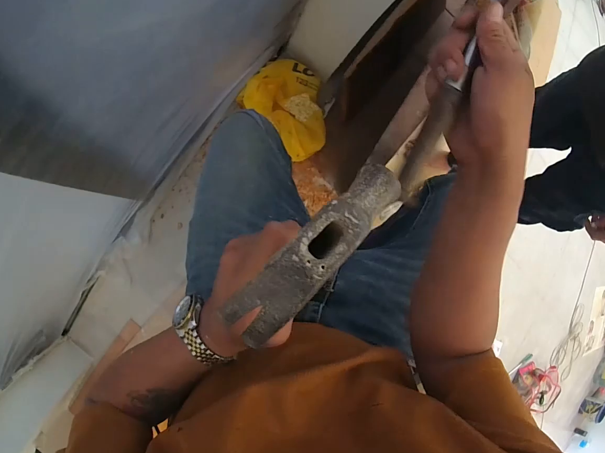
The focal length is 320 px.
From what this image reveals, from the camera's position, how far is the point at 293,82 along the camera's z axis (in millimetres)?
1006

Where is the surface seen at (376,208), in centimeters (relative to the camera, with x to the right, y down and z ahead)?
(3.7, -0.9, 15.7)

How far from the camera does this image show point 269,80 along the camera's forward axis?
0.957 metres

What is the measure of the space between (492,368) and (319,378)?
0.178 metres

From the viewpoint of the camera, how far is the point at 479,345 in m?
0.290

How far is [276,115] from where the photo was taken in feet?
3.280

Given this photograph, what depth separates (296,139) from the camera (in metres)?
1.018

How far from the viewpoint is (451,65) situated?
185 mm

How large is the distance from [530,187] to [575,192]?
0.143 m

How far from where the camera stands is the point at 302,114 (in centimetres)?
99.7

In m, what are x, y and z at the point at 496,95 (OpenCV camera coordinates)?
(0.127, -0.085, 0.171)

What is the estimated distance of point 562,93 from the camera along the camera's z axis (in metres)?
0.511

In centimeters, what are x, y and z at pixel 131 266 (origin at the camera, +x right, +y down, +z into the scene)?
(-55.3, 14.1, 92.7)

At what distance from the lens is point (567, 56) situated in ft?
4.830

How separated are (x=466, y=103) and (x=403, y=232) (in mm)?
346

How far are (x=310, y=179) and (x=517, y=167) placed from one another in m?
0.885
